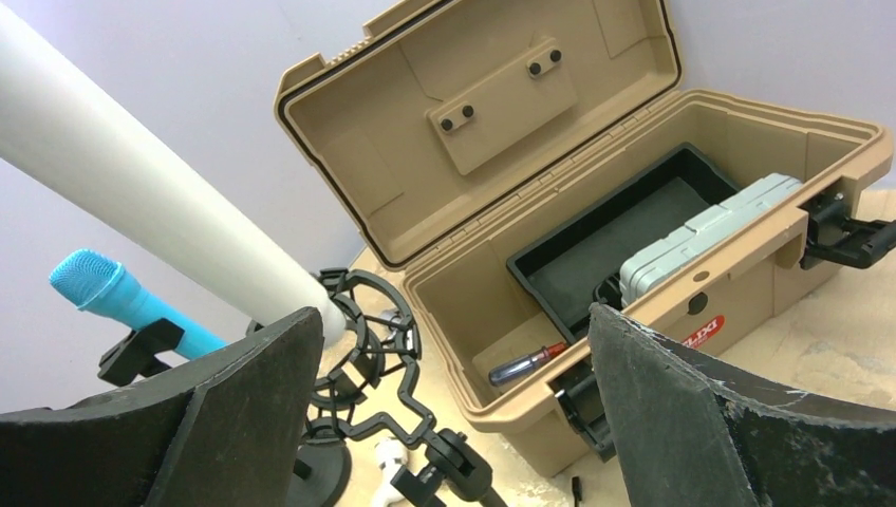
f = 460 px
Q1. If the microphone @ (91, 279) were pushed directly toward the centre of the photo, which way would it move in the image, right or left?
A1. right

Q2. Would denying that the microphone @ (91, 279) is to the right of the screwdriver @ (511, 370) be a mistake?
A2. no

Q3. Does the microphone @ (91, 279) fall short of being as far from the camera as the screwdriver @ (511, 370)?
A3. yes

